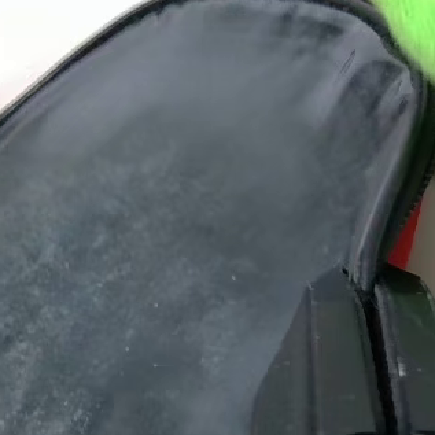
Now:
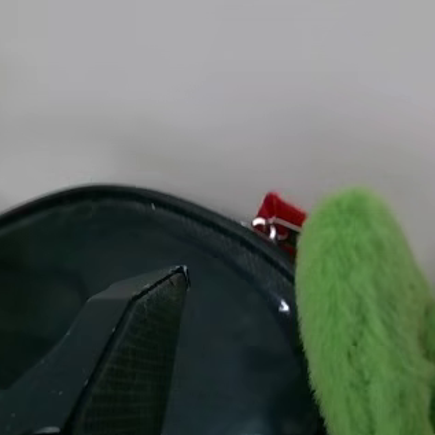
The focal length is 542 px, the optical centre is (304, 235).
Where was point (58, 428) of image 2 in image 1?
on the gripper
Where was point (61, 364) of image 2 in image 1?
on the gripper
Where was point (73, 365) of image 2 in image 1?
on the gripper
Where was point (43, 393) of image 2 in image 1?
on the gripper
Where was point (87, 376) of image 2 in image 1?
on the gripper
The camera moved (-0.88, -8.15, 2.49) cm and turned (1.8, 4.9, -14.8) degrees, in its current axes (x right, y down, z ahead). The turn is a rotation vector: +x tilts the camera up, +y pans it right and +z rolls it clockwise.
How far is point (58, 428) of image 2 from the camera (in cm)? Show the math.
Same point in image 1: it moves with the camera, so can't triangulate
Estimated depth ~ 5.7 cm
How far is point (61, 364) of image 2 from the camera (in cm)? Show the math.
Same point in image 1: it moves with the camera, so can't triangulate
Estimated depth ~ 6.6 cm
